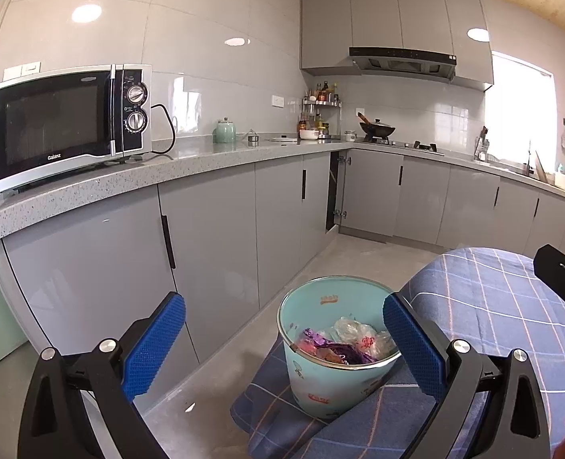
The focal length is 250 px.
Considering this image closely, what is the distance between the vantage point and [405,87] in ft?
5.995

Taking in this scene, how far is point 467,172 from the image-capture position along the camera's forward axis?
1.384 m

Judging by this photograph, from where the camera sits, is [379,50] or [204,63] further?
[379,50]

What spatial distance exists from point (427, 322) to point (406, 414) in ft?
0.801

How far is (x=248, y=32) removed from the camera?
1.299m

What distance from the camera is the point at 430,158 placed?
1503 mm

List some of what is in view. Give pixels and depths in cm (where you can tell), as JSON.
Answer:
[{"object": "wok", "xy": [377, 128], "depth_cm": 178.0}, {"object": "green teapot", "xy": [225, 131], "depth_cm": 128.0}, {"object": "crumpled clear plastic bag", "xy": [357, 332]}, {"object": "light teal trash bin", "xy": [323, 387], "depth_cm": 30.4}, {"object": "microwave", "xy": [63, 122]}, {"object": "purple wrapper", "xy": [337, 351], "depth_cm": 37.1}]

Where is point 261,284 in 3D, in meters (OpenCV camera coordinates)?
(-0.091, 0.241, 1.064)

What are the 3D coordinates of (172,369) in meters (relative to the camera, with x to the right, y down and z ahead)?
(-0.363, 0.463, 0.663)

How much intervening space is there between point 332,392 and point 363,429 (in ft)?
0.288

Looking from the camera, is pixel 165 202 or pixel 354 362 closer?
pixel 354 362

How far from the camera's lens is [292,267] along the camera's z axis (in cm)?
132.1

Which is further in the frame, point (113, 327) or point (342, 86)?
point (342, 86)

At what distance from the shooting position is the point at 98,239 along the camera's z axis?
410mm

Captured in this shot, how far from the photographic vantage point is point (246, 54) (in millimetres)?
1363

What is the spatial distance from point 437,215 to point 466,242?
344mm

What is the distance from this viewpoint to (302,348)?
15.52 inches

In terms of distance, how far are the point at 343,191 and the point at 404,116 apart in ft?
3.245
